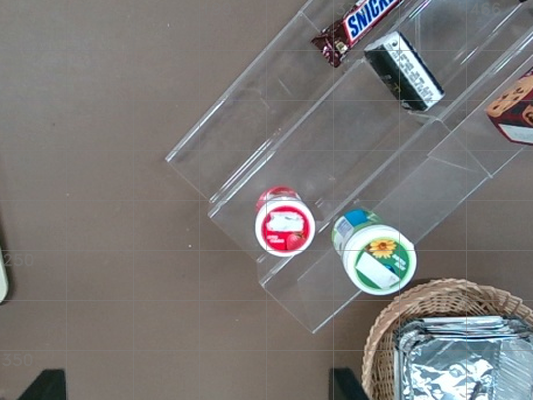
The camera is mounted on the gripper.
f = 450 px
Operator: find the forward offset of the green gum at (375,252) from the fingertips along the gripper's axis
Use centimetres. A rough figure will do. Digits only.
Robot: 20
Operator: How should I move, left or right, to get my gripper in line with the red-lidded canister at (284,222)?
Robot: right
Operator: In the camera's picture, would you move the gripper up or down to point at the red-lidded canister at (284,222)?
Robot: up
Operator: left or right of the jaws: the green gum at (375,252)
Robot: right
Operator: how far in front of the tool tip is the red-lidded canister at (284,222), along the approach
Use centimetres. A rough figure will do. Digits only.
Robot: 27
